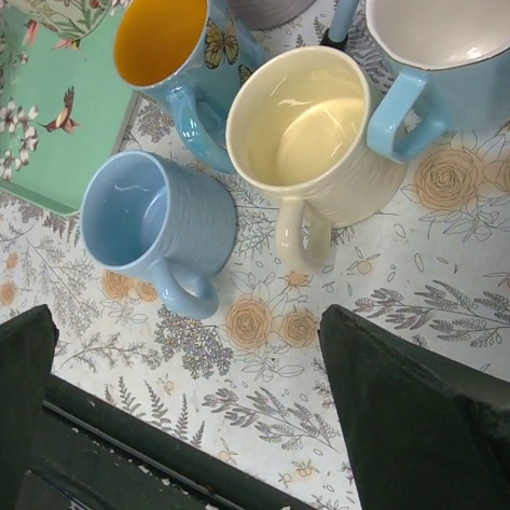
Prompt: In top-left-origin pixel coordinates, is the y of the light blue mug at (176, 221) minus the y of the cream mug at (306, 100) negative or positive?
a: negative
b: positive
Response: b

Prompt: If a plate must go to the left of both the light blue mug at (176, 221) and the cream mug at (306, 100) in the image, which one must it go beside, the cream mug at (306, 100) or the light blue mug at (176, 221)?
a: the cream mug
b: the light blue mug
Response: b

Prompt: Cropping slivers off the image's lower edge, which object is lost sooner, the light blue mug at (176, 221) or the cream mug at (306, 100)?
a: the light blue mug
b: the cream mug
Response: a

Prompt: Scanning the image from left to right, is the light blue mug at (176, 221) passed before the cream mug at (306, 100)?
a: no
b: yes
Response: b

